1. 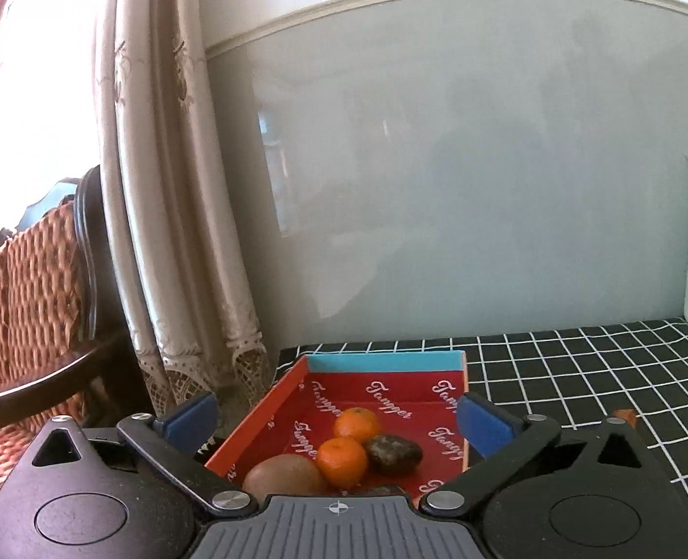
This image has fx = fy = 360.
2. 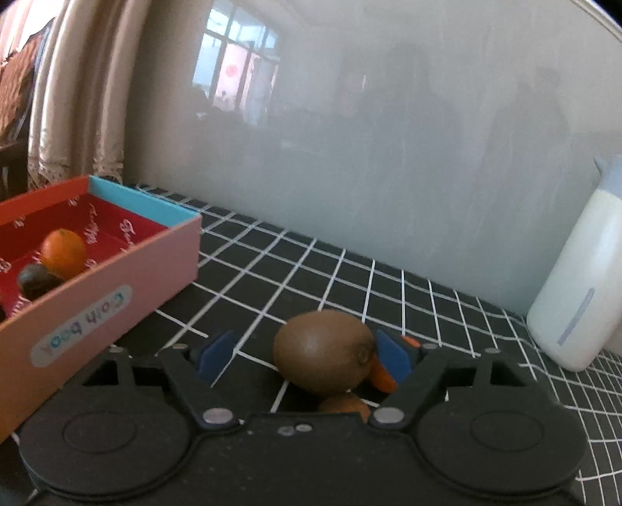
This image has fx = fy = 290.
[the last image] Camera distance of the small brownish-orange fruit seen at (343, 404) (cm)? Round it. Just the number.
13
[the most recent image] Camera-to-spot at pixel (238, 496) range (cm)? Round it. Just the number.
3
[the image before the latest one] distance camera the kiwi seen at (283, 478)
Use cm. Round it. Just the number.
22
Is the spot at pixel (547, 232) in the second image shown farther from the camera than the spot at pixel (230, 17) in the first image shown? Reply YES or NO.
NO
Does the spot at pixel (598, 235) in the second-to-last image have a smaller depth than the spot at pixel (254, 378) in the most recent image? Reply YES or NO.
NO
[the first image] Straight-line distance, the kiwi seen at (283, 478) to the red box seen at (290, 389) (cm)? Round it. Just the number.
13
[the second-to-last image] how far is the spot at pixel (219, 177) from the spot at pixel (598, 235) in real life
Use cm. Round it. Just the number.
58
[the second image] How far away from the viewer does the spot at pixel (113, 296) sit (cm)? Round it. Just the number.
14
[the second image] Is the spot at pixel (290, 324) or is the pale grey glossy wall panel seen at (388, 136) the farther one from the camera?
pale grey glossy wall panel seen at (388, 136)
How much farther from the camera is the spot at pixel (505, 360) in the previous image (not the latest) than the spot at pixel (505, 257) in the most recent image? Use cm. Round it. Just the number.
8
